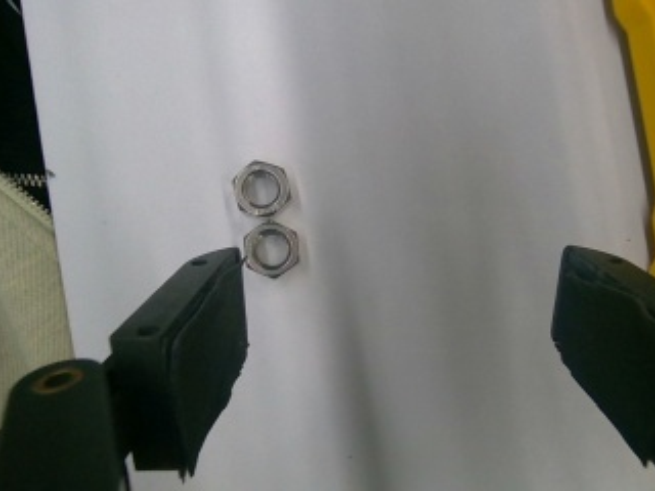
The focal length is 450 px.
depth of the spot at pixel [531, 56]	0.197 m.
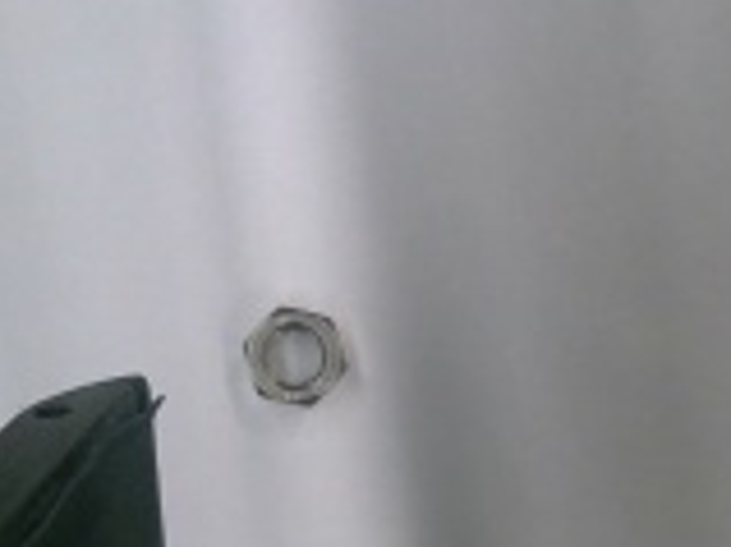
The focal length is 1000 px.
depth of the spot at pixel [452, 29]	0.249 m.
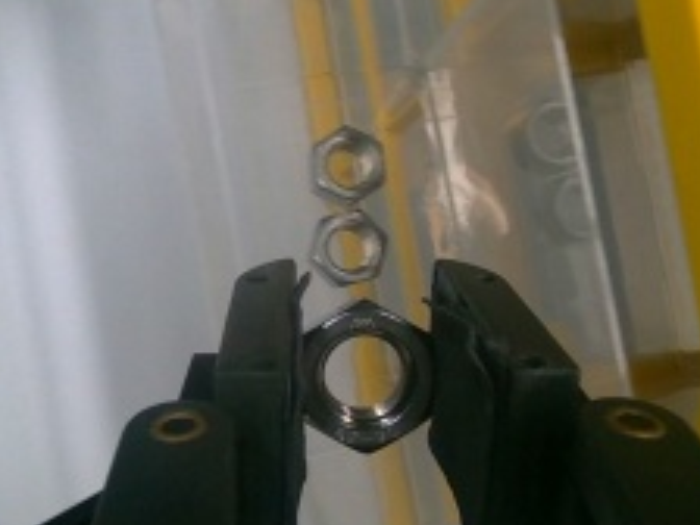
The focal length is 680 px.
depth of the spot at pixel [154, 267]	0.401 m.
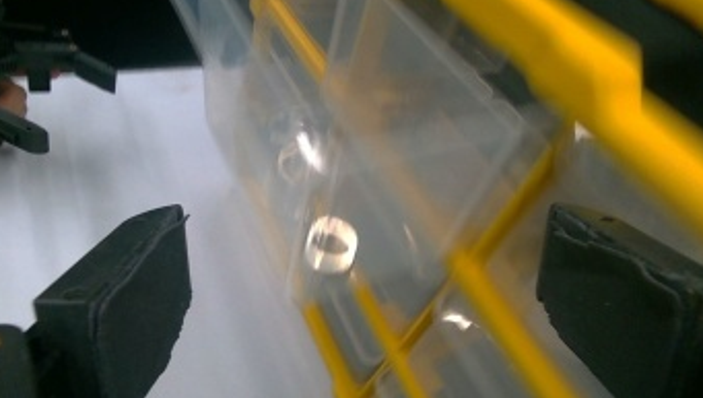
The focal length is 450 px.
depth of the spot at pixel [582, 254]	0.084 m.
